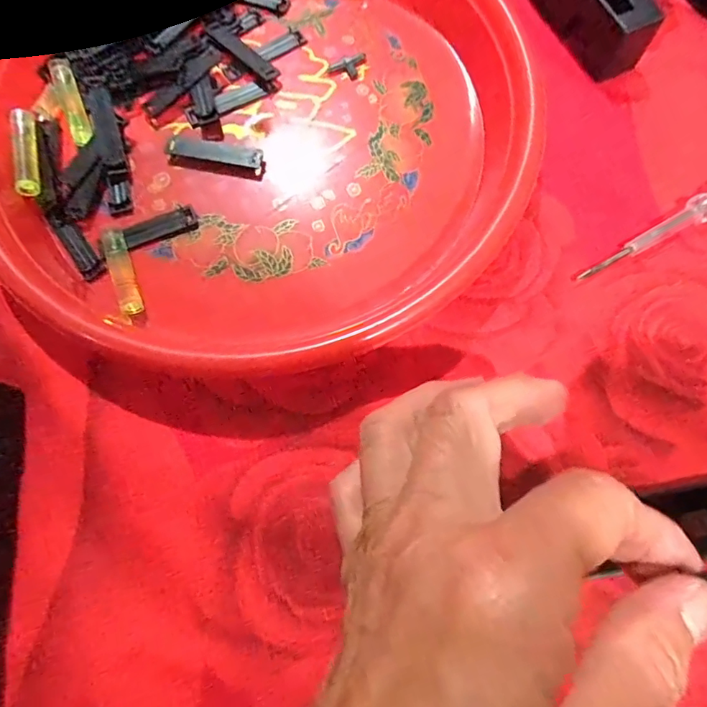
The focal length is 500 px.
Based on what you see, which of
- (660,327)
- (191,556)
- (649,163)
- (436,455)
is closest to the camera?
(436,455)

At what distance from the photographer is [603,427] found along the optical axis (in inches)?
8.15

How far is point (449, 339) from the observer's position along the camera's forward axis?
0.21 meters

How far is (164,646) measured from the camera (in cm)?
18.3

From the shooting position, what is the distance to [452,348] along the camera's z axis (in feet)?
0.70

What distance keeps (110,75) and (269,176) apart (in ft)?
0.30

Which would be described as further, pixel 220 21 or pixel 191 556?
pixel 220 21

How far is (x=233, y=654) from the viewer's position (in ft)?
0.60

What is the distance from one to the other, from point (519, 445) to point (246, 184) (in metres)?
0.17

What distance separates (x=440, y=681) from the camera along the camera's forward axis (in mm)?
96

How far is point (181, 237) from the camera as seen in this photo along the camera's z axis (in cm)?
22.8

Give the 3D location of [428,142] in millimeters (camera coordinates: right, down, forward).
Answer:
(37, -103, 244)

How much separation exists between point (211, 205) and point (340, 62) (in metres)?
0.10

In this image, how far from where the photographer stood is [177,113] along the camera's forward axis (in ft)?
0.80

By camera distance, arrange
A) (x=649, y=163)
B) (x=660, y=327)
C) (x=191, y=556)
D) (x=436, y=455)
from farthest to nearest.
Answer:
(x=649, y=163)
(x=660, y=327)
(x=191, y=556)
(x=436, y=455)

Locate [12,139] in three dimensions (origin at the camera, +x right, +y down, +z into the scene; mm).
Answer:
(-156, -98, 228)

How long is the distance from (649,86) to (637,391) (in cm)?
16.3

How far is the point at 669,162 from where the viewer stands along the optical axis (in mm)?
243

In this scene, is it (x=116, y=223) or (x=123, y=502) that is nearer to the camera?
(x=123, y=502)

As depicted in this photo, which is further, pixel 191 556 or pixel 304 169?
pixel 304 169

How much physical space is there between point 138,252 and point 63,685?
0.559 feet

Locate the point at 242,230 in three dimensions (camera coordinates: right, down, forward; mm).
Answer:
(-51, -57, 229)

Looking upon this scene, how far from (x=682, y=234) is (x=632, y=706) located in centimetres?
20.2
